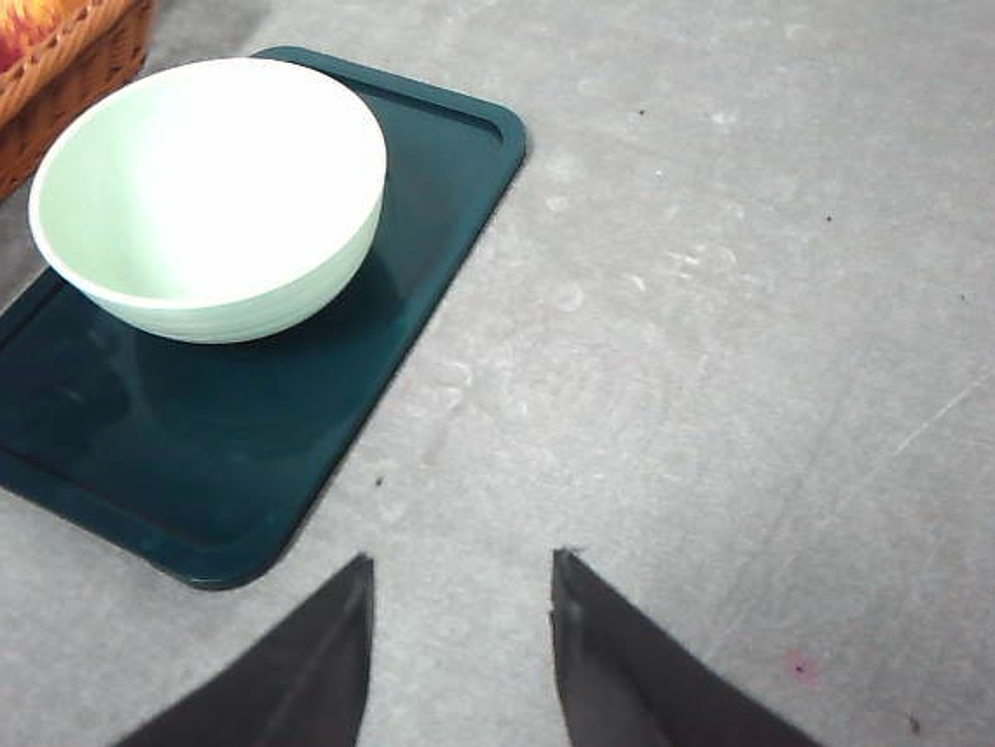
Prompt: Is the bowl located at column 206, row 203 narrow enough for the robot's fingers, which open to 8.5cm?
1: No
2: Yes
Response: 1

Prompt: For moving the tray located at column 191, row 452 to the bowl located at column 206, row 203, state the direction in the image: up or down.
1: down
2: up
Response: 2

